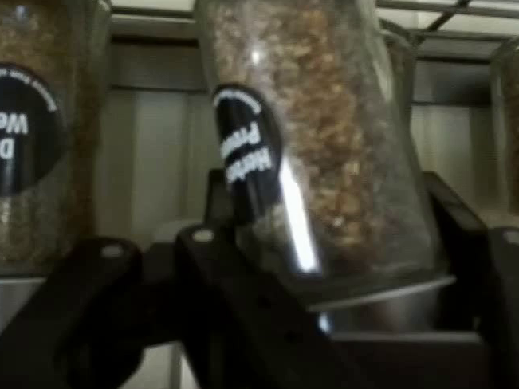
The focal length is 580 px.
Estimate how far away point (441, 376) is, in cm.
8.8
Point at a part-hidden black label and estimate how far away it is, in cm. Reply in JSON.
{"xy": [3, 117], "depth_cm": 13.8}
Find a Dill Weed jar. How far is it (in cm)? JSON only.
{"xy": [25, 85], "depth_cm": 14.0}
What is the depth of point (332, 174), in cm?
12.8
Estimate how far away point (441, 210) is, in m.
0.141
